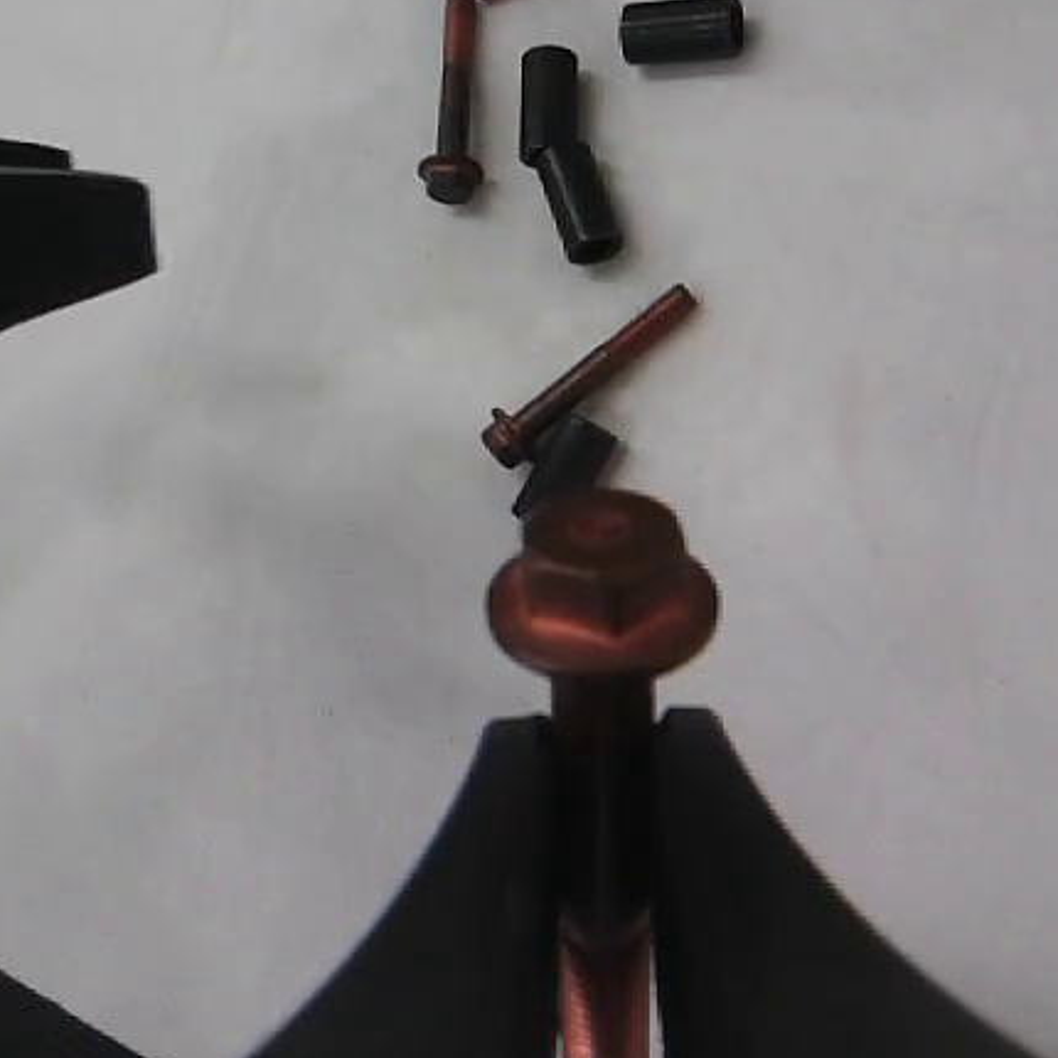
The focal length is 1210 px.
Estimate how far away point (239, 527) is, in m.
0.379
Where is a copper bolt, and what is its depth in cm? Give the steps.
Position in the image: (513, 431)
Opposite edges: (493, 451), (679, 286)
Size in the image = √((679 − 493)² + (451 − 286)²) = 249 px
Actual size ≈ 6.8 cm
Depth = focal length × actual size / size in the image = 1210 × 6.8 / 249 = 33.0 cm
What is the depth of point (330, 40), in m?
0.394
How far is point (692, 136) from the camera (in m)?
0.340
